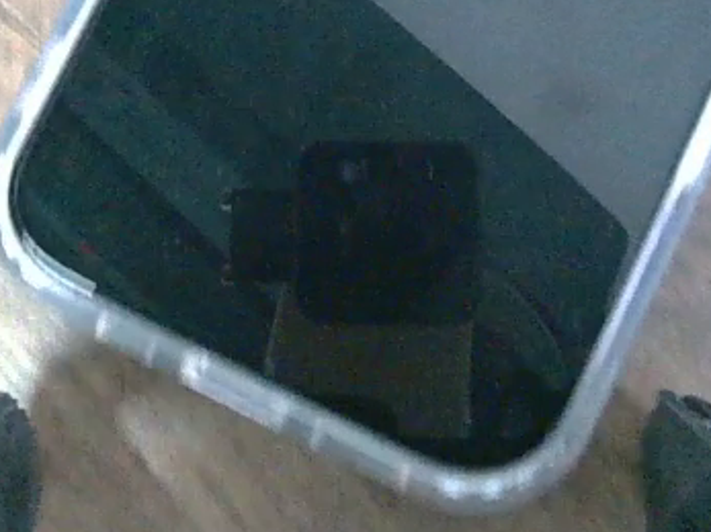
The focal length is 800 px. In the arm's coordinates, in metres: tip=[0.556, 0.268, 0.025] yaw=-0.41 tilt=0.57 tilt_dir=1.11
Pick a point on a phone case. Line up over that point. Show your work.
Phone case: pixel (466, 492)
Spot straight below the gripper: (341, 443)
Gap right in the picture: about 0.014 m
Gap up in the picture: about -0.006 m
Picture right, in the arm's axes = (cos(yaw), sin(yaw)) = (cos(-0.41), sin(-0.41)) = (0.917, -0.399)
Picture up, in the arm's axes = (-sin(yaw), cos(yaw)) = (0.399, 0.917)
Move = gap right * picture right + gap up * picture up = 0.014 * (0.917, -0.399) + (-0.006) * (0.399, 0.917) = (0.010, -0.011) m
New position = tip + move = (0.556, 0.268) + (0.010, -0.011) = (0.566, 0.257) m
Distance to move = sqrt(0.010^2 + (-0.011)^2) = 0.015 m
Lined up before the move (within 0.02 m)? 0.015 < 0.02, so yes
